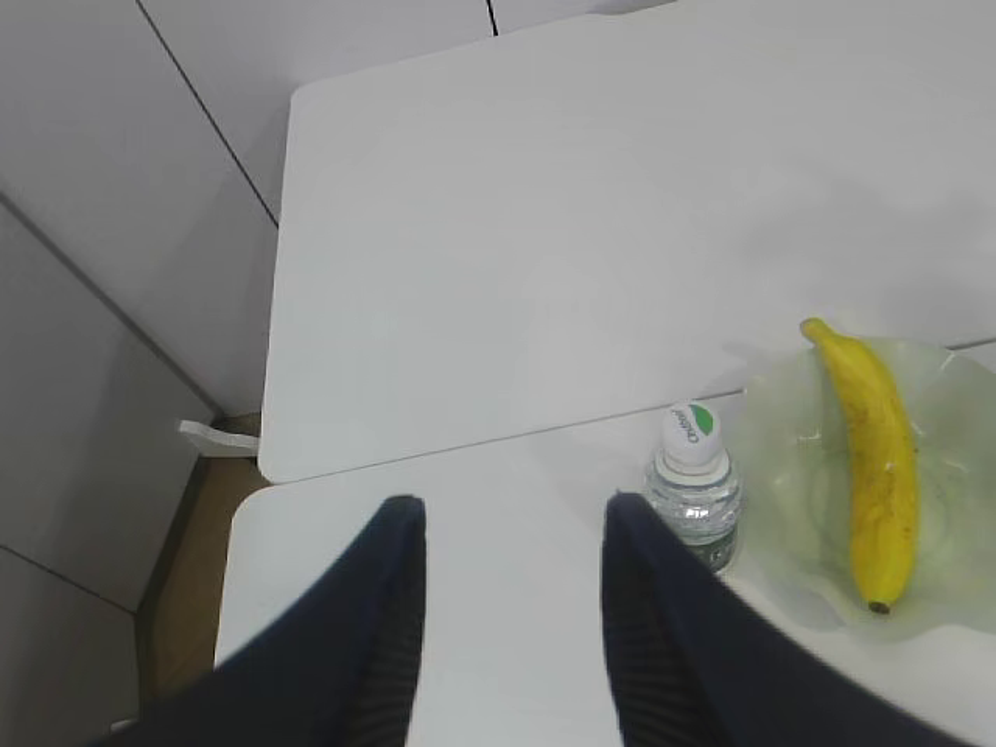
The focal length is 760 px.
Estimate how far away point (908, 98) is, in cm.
78.7
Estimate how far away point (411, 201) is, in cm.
85.9
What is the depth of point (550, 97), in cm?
91.6
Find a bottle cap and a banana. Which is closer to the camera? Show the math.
Bottle cap: pixel (693, 447), depth ≈ 41.0 cm
Banana: pixel (880, 434), depth ≈ 53.5 cm
Depths: 41.0 < 53.5
Closer: bottle cap
